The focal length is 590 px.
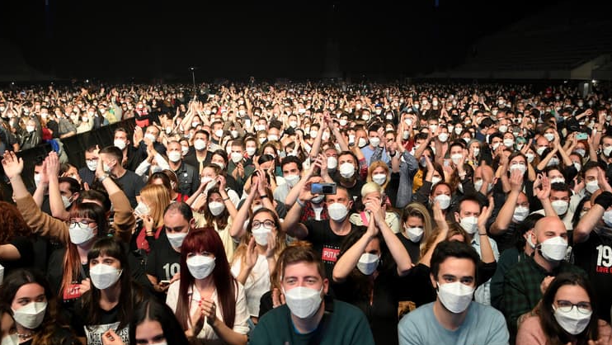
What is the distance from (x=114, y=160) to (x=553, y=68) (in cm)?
3677

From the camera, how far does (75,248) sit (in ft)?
14.2

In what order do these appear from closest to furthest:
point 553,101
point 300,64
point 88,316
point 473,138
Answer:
point 88,316 → point 473,138 → point 553,101 → point 300,64

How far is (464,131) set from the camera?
11.9 m

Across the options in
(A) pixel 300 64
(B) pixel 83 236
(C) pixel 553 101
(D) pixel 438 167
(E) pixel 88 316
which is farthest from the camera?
(A) pixel 300 64

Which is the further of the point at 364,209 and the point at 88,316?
the point at 364,209

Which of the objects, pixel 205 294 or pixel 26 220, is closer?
pixel 205 294

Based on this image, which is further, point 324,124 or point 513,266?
point 324,124

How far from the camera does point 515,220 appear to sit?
5.80m

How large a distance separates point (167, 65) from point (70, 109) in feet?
122

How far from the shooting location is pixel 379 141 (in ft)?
30.5

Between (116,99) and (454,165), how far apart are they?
19.5 meters

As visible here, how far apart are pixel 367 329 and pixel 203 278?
123 cm

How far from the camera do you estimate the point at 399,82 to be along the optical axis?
4753cm

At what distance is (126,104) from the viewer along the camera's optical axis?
22.7 metres

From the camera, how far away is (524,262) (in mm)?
4129

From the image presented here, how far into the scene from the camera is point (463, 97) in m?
25.3

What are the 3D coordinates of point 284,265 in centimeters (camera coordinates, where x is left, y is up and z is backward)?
(11, -48, -306)

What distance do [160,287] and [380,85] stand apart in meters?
39.5

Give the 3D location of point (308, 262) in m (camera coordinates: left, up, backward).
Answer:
(-0.01, -0.46, -3.03)

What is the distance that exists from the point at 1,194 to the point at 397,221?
3.46 m

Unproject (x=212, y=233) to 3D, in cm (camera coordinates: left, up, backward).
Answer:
(60, -39, -378)

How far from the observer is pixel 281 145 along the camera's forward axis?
9.66m
